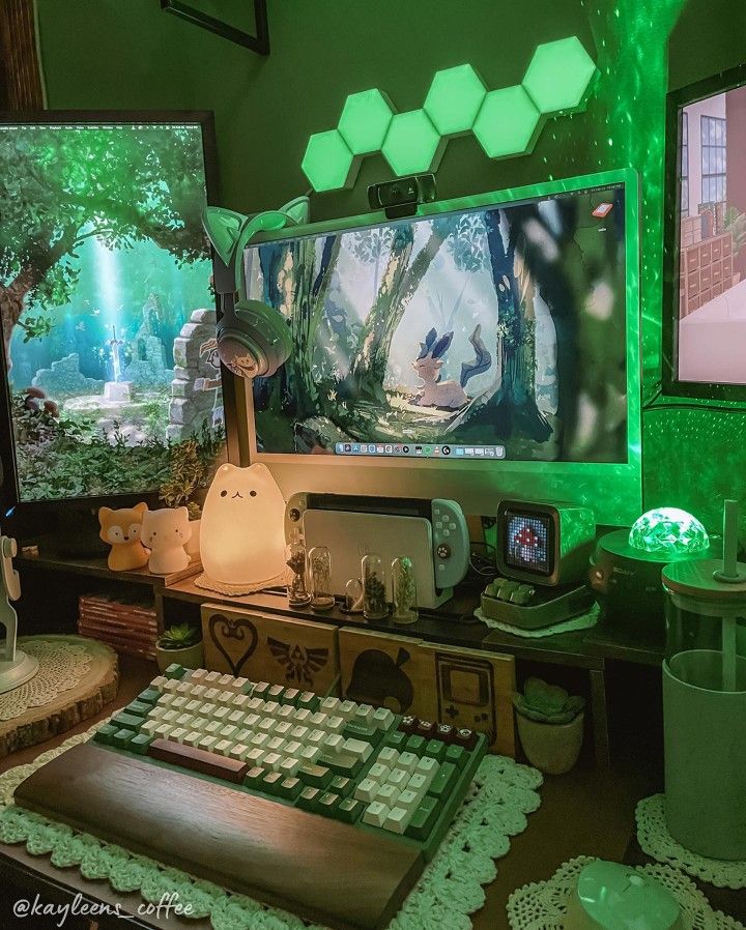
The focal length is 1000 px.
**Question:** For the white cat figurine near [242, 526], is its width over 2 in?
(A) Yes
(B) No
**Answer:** A

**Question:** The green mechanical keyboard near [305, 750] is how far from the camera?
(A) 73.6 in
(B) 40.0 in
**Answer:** B

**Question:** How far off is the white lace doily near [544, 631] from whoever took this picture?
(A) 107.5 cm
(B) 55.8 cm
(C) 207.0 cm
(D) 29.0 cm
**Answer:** A

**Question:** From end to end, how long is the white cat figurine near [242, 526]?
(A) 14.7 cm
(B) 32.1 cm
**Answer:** A

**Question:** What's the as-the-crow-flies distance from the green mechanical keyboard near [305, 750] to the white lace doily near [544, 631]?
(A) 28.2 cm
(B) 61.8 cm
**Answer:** A

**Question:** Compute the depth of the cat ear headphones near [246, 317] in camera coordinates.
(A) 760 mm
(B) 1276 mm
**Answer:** B

